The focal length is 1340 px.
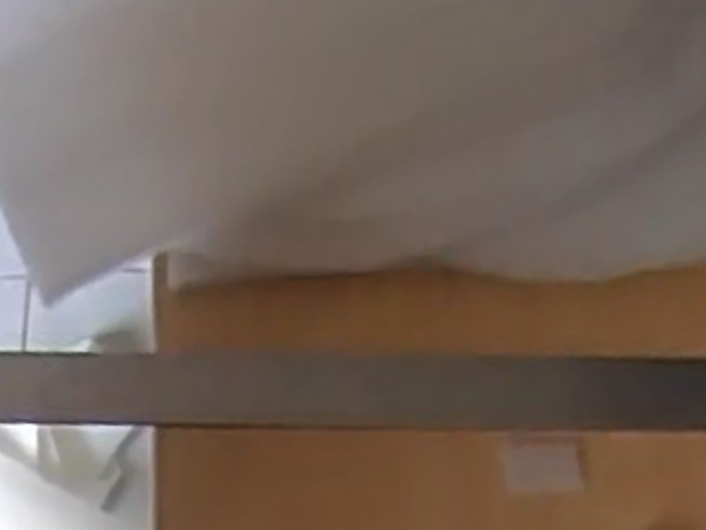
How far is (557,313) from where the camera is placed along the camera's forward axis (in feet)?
1.533

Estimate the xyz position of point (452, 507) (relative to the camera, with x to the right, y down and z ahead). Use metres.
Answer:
(0.030, 0.074, 0.412)

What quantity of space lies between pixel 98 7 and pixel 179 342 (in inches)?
6.15

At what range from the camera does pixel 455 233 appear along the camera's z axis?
469 millimetres

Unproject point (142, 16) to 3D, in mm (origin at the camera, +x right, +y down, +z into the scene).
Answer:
(-84, -99, 524)

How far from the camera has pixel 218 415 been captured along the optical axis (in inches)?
17.26

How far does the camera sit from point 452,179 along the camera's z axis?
18.52 inches

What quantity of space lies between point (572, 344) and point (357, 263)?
7.8 cm

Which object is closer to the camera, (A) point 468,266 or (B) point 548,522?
(B) point 548,522

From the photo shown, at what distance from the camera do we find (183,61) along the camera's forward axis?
0.507m

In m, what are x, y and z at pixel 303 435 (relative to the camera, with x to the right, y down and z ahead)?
(-0.016, 0.055, 0.433)

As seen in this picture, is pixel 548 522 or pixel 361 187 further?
pixel 361 187

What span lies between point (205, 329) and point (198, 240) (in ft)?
0.103

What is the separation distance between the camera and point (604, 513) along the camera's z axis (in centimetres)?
41.4

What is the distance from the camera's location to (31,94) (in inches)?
20.14

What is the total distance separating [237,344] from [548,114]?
0.138m

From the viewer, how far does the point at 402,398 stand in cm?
44.5

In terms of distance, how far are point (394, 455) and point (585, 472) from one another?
60mm

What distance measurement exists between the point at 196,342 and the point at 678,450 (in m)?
0.162

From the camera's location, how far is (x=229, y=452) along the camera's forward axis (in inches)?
16.96
